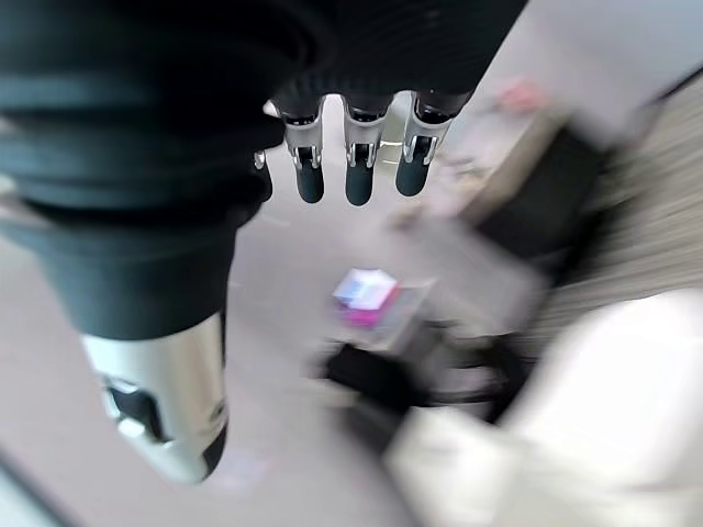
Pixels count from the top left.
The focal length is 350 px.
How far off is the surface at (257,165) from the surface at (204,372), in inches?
Estimated: 2.1in.
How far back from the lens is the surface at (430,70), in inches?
Its depth is about 2.8in.
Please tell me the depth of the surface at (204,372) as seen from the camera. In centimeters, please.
8.8cm or so.
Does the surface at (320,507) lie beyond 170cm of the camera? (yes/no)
No.
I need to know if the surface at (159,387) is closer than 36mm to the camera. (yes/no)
No.
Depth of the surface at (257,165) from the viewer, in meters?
Around 0.076m.
